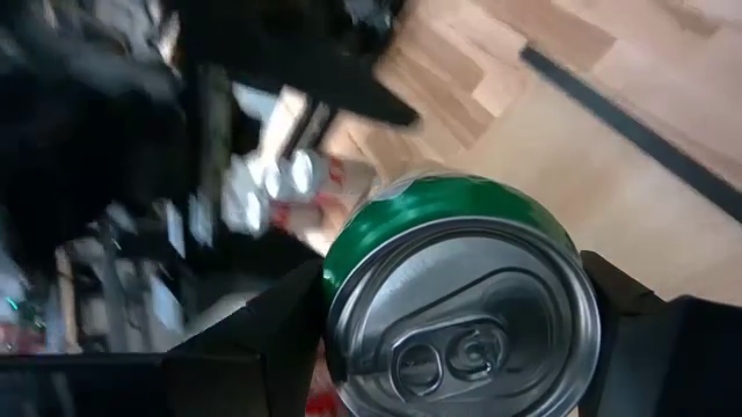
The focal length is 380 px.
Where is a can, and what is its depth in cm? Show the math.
Location: (462, 337)
Opposite edges: (325, 294), (593, 294)
Apparent size = 593 − 325 = 268 px
Actual size ≈ 5.3 cm
Depth = focal length × actual size / apparent size = 380 × 5.3 / 268 = 7.5 cm
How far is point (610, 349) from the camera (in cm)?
6.2
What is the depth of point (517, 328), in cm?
7.3
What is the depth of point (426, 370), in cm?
7.6
